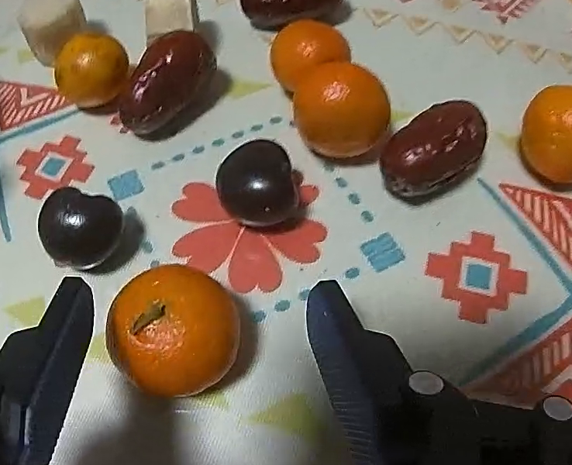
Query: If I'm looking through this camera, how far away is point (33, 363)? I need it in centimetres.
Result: 7.7 cm
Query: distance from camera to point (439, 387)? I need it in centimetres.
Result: 8.5 cm
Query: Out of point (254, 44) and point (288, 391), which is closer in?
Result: point (288, 391)
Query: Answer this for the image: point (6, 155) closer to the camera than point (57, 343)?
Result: no
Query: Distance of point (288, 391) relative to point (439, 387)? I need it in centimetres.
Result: 6.0 cm
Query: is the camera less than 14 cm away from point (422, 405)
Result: yes
